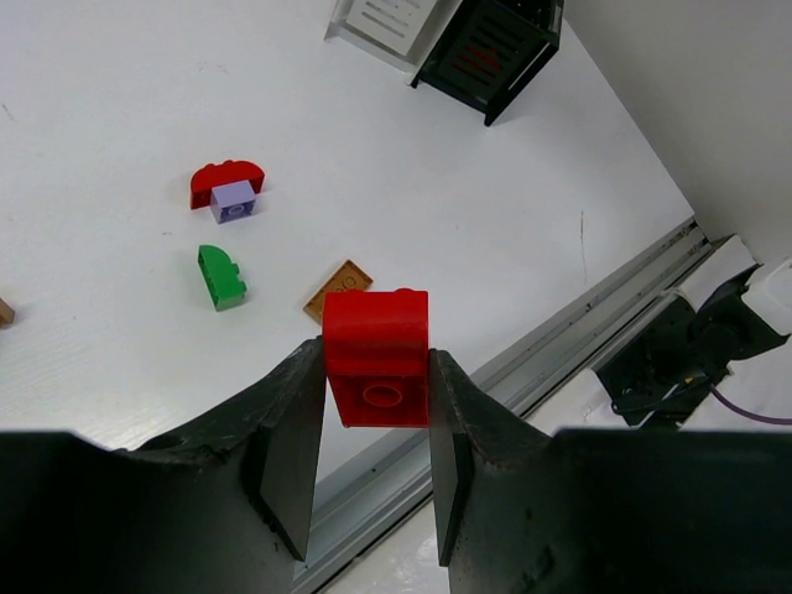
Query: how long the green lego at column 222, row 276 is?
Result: Roughly 0.050m.
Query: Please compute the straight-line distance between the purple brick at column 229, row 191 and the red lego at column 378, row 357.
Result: ~0.304m
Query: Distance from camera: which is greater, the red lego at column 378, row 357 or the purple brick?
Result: The purple brick, I'd say.
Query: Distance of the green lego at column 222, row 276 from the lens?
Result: That's 0.376m.
